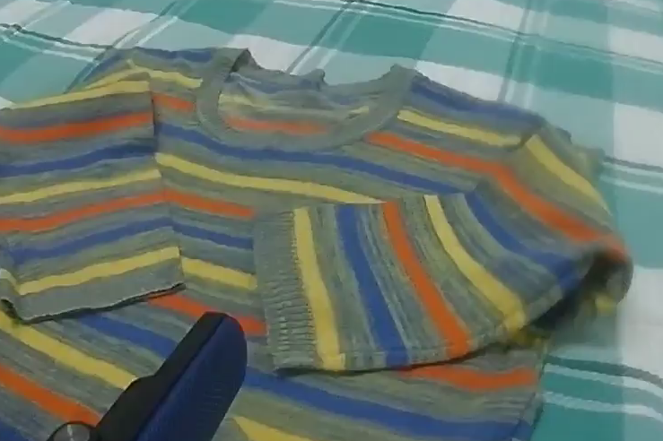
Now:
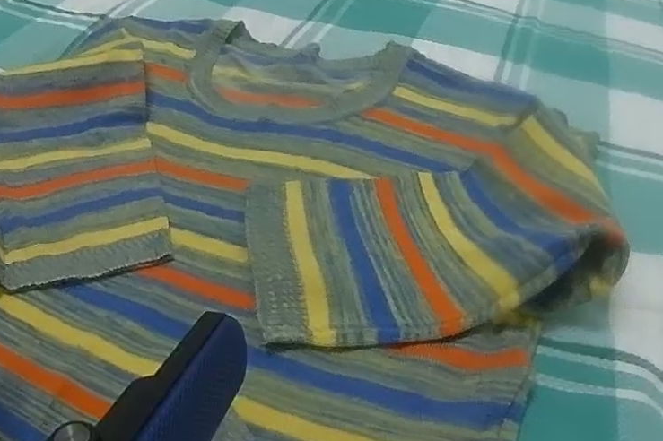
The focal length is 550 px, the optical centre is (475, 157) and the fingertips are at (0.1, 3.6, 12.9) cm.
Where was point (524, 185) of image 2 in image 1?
[528, 205]
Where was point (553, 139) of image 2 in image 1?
[557, 157]
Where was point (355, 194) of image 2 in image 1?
[362, 219]
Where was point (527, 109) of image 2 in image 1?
[531, 128]
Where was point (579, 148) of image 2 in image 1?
[582, 165]
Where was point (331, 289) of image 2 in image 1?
[339, 314]
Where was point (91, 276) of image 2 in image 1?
[104, 306]
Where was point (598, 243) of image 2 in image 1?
[602, 261]
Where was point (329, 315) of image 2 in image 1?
[338, 339]
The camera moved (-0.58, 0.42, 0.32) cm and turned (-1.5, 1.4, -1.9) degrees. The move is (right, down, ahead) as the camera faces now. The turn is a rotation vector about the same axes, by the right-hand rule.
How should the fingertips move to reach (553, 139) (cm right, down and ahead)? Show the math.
Match in image 1: (557, 157)
Lens distortion: small
Corrected for the turn = (557, 157) rotated by (1.5, -1.4, 1.9) degrees = (544, 145)
Shift in x = 544 - 553 = -9 px, too small to triangulate
Depth by eye ≈ 35.0 cm
Right of the camera = (x - centre x) · depth / focal length = (553 - 475) · 35.0 / 550 = 5.0 cm
Down from the camera = (y - centre y) · depth / focal length = (139 - 157) · 35.0 / 550 = -1.1 cm
Offset = (right, down, depth) - fingertips = (5.0, -1.1, 35.0) - (0.1, 3.6, 12.9) = (4.9, -4.7, 22.1) cm
Between the fingers? no
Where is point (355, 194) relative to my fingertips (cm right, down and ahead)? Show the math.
Match in image 1: (362, 219)
Lens distortion: small
Corrected for the turn = (362, 219) rotated by (1.5, -1.4, 1.9) degrees = (346, 201)
Shift in x = 346 - 355 = -9 px, too small to triangulate
Depth by eye ≈ 29.2 cm
Right of the camera = (x - centre x) · depth / focal length = (355 - 475) · 29.2 / 550 = -6.4 cm
Down from the camera = (y - centre y) · depth / focal length = (194 - 157) · 29.2 / 550 = 2.0 cm
Offset = (right, down, depth) - fingertips = (-6.4, 2.0, 29.2) - (0.1, 3.6, 12.9) = (-6.5, -1.6, 16.3) cm
Between the fingers? no
